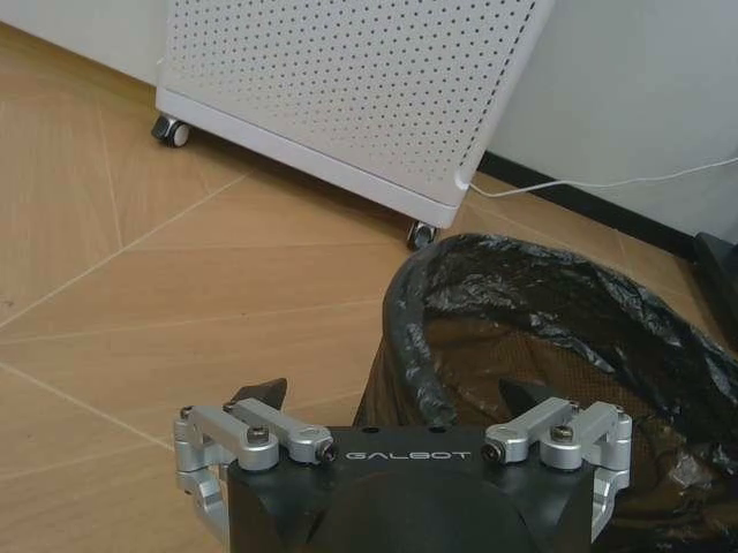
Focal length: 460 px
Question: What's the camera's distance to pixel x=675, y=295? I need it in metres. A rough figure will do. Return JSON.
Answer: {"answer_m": 0.97}

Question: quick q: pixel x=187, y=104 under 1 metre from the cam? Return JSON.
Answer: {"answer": true}

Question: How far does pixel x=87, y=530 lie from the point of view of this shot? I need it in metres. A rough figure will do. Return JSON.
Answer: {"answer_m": 0.32}

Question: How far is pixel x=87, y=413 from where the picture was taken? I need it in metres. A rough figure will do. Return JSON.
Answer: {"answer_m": 0.39}

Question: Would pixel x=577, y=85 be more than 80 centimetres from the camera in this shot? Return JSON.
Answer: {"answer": true}

